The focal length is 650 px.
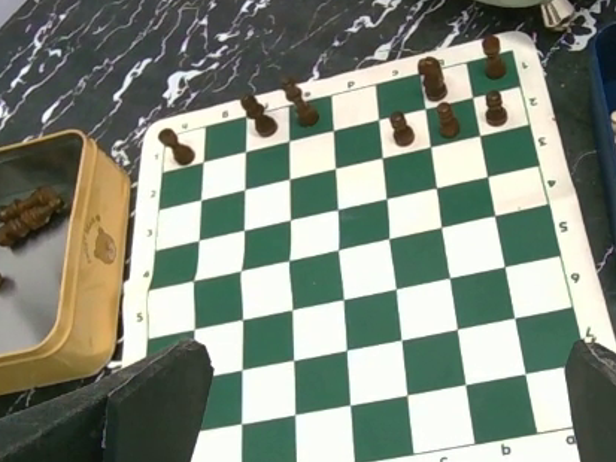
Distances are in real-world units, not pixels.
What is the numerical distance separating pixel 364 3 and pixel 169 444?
1.698 ft

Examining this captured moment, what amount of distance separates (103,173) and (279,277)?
0.165m

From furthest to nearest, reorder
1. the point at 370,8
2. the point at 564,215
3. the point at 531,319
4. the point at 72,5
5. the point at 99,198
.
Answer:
the point at 72,5 → the point at 370,8 → the point at 99,198 → the point at 564,215 → the point at 531,319

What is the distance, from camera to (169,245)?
0.520 metres

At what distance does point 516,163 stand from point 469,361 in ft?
0.488

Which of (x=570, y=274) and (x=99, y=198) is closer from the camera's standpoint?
(x=570, y=274)

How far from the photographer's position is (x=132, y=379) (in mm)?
118

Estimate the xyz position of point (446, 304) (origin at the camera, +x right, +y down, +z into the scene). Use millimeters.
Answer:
(90, 48, 411)

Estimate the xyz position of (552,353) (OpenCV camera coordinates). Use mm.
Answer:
(148, 74, 370)

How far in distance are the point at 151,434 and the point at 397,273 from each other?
12.86 inches

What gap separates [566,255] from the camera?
0.397m

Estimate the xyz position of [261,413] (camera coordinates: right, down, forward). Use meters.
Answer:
(-0.029, 0.119, 0.422)

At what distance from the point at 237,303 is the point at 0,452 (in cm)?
38.5

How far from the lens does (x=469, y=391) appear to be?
0.379 metres

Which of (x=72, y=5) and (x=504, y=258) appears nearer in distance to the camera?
(x=504, y=258)

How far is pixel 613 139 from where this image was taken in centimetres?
36.6

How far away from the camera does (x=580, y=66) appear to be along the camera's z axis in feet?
1.533

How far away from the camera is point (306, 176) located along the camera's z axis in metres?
0.506

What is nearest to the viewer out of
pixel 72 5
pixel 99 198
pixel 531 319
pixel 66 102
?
pixel 531 319

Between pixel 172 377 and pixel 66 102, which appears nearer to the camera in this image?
pixel 172 377

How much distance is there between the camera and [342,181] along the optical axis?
1.612 ft

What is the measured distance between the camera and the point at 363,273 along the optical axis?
445 mm

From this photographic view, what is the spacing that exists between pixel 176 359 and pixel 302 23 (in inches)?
19.92
